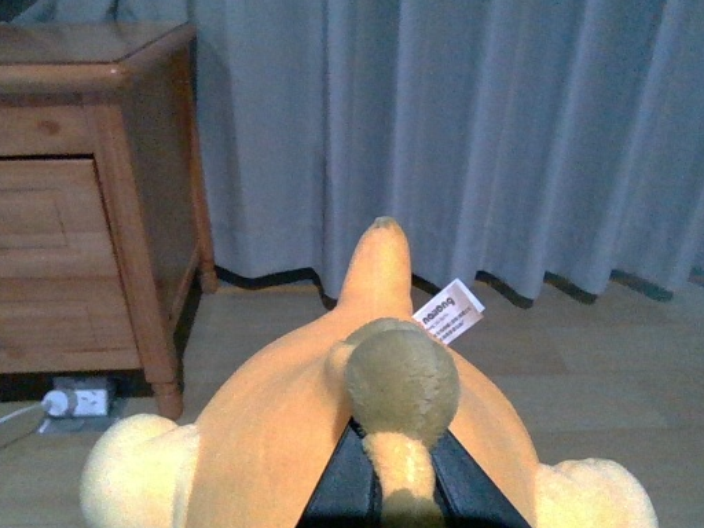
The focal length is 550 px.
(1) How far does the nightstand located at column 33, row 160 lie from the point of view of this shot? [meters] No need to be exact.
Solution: About 0.59 m from the camera.
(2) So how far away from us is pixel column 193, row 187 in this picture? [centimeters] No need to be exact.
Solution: 91 cm, roughly.
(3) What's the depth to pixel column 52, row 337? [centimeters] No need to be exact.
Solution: It's 69 cm away.
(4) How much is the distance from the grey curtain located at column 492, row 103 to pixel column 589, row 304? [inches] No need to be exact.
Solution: It comes to 20 in.
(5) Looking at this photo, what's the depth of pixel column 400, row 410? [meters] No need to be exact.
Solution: Roughly 0.07 m from the viewpoint.
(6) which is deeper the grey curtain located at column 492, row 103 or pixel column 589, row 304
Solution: pixel column 589, row 304
